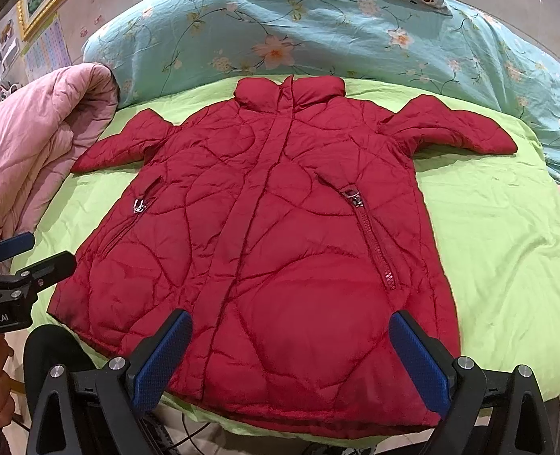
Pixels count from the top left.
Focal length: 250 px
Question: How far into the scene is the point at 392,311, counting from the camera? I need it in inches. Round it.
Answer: 7in

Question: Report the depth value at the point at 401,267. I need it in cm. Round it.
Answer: 22cm

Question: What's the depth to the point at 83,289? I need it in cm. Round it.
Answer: 25cm

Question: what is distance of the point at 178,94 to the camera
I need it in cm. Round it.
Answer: 63cm

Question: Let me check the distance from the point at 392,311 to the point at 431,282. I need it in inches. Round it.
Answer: 2in

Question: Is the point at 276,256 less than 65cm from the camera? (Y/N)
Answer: Y

